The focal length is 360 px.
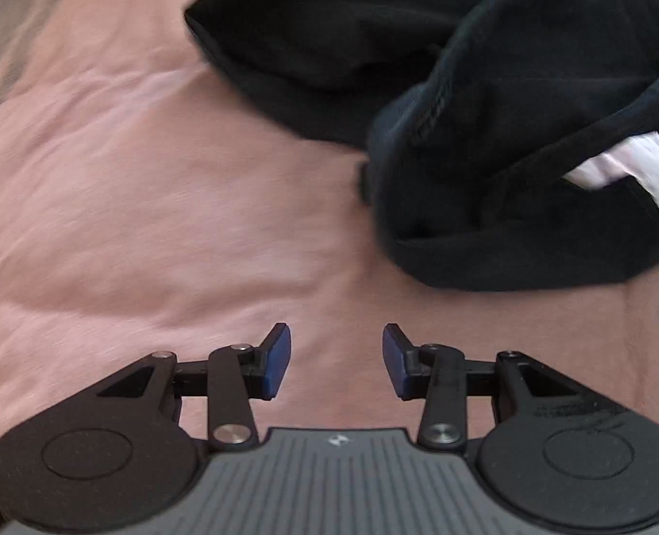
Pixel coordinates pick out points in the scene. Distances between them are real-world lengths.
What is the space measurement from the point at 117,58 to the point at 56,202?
20.8 cm

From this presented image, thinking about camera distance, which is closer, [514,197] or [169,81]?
[514,197]

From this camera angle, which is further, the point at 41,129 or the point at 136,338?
the point at 41,129

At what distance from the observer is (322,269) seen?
0.247 metres

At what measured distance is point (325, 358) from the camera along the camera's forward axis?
8.93 inches

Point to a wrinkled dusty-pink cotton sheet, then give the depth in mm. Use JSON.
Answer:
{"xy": [155, 169], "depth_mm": 258}

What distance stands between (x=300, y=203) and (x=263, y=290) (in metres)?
0.072

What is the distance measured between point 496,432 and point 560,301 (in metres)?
0.225

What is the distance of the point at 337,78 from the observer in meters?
0.267

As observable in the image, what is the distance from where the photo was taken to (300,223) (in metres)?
0.259

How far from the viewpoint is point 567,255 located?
0.780 ft

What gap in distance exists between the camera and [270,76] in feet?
0.928

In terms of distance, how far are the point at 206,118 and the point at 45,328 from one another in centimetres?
22.3

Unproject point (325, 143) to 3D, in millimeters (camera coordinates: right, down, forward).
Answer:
(-4, -104, 287)

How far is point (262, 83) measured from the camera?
0.284m

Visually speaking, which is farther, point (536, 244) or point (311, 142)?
point (311, 142)

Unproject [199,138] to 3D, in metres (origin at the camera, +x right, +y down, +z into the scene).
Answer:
(-0.110, -0.107, 0.273)

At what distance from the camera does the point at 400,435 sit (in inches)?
2.46
